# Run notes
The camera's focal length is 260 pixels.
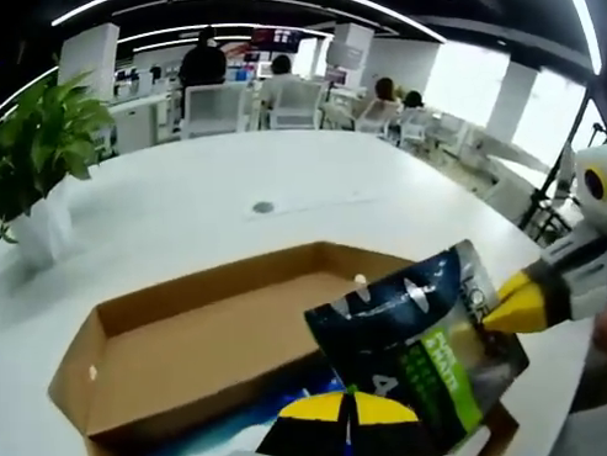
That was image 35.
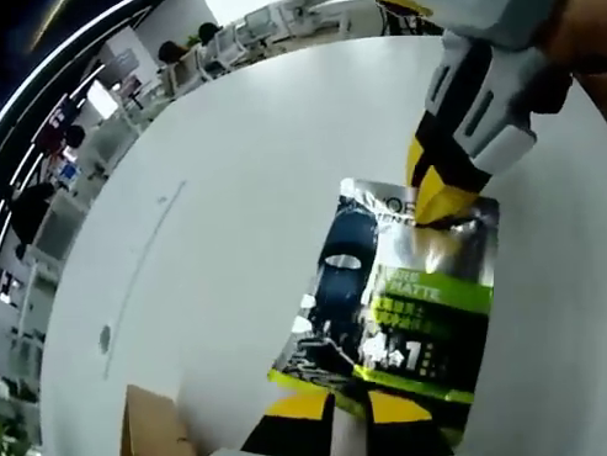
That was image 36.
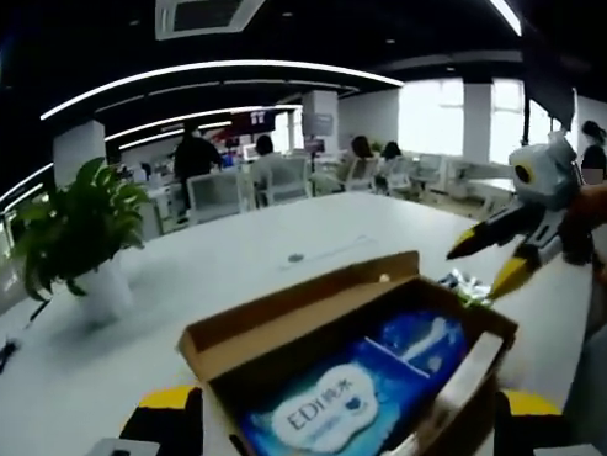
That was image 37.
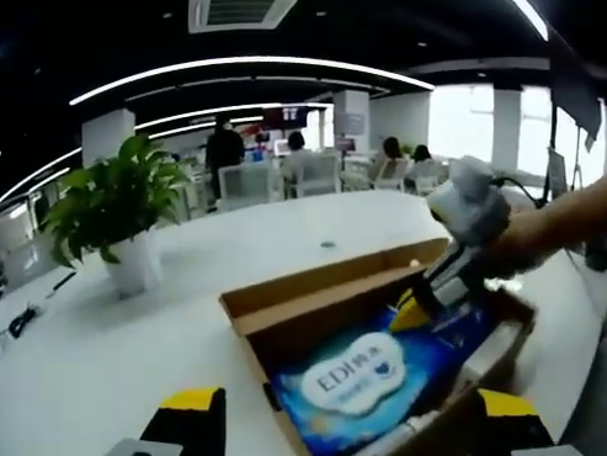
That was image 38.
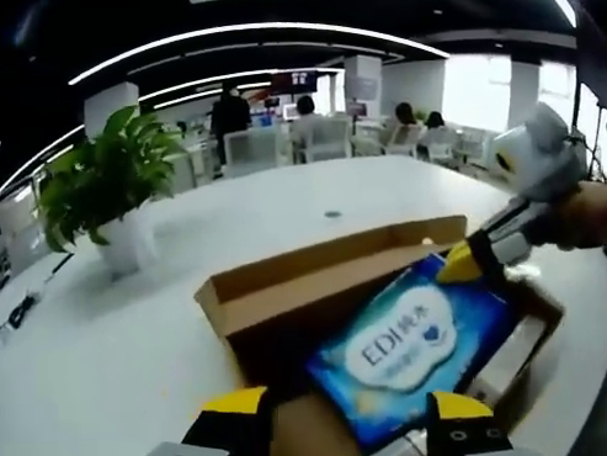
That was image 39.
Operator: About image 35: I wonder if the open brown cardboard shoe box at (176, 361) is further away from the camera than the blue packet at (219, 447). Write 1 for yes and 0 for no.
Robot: 1
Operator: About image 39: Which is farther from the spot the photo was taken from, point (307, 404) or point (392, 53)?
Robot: Point (392, 53)
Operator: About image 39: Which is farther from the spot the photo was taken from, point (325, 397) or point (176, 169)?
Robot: Point (176, 169)
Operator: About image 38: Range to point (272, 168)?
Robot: 212.9 centimetres
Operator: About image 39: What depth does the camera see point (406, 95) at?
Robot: 519.8 centimetres
